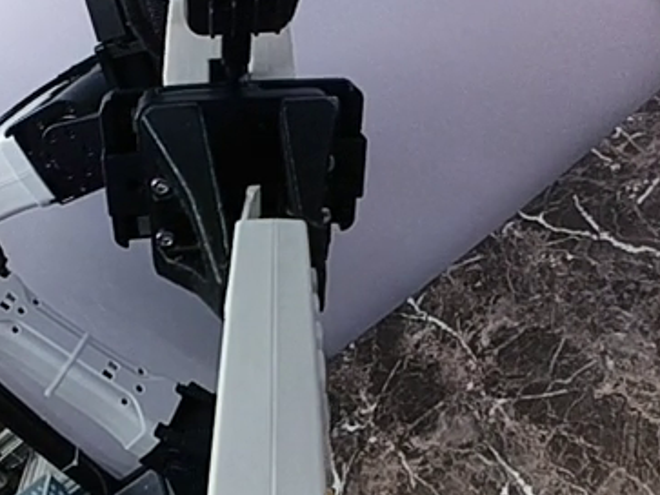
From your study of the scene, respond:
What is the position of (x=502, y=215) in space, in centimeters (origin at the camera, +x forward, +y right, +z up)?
(74.5, 21.2, 4.0)

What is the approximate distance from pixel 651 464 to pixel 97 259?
589 millimetres

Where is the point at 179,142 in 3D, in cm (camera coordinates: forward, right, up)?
(19.5, -4.8, 3.4)

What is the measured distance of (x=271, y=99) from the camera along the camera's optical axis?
0.217m

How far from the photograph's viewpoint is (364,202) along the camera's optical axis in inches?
27.84

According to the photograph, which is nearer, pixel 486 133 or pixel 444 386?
pixel 444 386

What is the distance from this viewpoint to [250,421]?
0.104 meters

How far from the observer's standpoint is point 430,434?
0.523 metres

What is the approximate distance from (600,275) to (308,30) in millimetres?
380

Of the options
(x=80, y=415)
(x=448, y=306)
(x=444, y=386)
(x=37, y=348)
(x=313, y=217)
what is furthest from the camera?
(x=80, y=415)

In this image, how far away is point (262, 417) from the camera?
105mm

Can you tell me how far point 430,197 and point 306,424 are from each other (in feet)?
2.072

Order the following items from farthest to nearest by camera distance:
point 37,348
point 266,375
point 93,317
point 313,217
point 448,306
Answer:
point 93,317
point 448,306
point 37,348
point 313,217
point 266,375

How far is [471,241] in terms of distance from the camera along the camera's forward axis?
29.46 inches

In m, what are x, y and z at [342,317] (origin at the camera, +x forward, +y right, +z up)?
(0.750, 0.016, -0.084)

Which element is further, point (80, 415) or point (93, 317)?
point (80, 415)

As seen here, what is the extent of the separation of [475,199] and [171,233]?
0.560 metres

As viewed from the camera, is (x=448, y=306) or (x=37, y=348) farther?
(x=448, y=306)

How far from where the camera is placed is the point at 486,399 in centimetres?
51.2

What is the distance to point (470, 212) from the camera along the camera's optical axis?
73.3cm

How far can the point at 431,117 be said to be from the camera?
0.686 m

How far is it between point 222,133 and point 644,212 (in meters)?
0.479

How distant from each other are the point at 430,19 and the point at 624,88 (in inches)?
10.91
